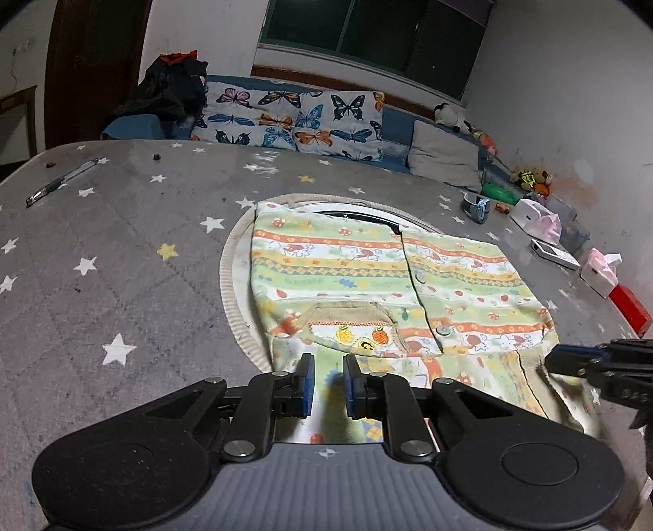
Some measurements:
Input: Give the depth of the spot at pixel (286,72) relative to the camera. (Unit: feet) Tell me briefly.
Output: Depth: 5.9 ft.
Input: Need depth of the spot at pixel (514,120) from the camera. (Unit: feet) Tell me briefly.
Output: Looks like 6.4 ft.
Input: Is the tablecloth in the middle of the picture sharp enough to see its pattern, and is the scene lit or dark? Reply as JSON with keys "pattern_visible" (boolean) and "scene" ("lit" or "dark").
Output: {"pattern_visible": true, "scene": "lit"}
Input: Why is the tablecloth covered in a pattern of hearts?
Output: It has stars, not hearts.
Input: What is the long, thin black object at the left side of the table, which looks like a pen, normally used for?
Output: Writing
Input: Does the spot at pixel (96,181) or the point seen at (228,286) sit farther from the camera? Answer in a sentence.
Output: The spot at pixel (96,181) is further.
